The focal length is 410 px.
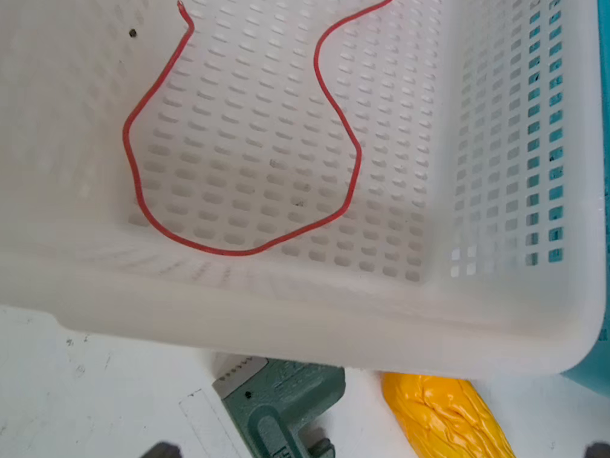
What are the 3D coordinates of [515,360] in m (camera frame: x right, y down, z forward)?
(0.085, 0.050, 0.148)

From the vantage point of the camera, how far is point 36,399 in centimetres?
21.4

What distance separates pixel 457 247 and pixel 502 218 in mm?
37

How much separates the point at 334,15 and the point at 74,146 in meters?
0.18

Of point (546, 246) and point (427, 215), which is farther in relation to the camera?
point (427, 215)

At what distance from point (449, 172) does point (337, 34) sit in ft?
0.39

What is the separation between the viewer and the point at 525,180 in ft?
0.67

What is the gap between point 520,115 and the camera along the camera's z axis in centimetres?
22.0

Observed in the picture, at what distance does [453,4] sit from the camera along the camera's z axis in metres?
0.31

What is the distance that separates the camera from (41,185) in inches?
7.44

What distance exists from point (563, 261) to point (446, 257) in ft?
0.28

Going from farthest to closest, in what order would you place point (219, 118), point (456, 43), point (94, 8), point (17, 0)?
point (456, 43), point (219, 118), point (94, 8), point (17, 0)

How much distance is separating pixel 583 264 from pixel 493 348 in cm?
6.3

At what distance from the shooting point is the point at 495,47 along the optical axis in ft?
0.83

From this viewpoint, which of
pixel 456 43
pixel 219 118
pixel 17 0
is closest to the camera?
pixel 17 0

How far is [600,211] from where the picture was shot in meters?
0.17

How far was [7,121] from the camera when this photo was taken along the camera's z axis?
0.17 meters

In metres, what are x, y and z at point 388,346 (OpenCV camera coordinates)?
(0.031, 0.040, 0.142)

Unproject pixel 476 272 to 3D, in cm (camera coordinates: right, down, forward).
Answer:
(10.1, 2.4, 22.2)

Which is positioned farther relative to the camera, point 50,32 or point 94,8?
point 94,8

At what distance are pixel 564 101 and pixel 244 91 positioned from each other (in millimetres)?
187

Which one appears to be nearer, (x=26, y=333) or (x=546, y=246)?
(x=546, y=246)

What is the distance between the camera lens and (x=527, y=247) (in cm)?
19.3
